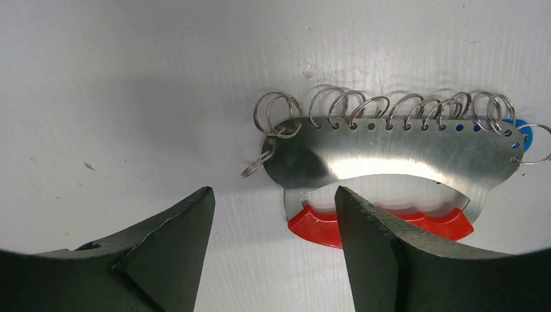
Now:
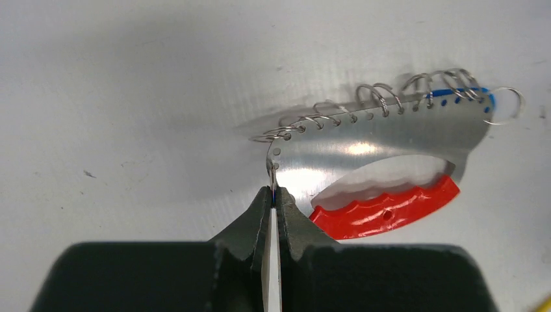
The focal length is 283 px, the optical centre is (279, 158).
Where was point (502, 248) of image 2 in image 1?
hidden
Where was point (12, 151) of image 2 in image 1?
[5, 133]
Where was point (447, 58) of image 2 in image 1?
[494, 85]
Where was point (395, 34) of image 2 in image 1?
[442, 52]
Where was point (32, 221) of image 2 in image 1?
[24, 208]
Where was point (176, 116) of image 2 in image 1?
[189, 115]
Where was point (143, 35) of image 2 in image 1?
[160, 21]
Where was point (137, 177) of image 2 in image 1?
[140, 174]
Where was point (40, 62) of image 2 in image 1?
[41, 38]
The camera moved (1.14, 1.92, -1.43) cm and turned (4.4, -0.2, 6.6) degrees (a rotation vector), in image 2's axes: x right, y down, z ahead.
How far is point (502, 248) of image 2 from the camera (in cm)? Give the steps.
Match in image 1: hidden, so can't triangulate
Depth by eye ≈ 20.7 cm
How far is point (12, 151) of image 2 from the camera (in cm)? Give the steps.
Match in image 1: (5, 133)
Lens distortion: small
Corrected for the turn = (5, 133) rotated by (-4.4, 0.2, -6.6) degrees = (7, 186)
Shift in y = 186 − 151 = 35 px
Pixels from centre = 186 − 158 = 28 px
Depth = (focal length × move down − pixels from centre × move ahead) / shift = (283 × 1.92 − 28 × (-1.43)) / 35 = (543.36 − (-40.04)) / 35 = 583.4 / 35 = 16.7 cm
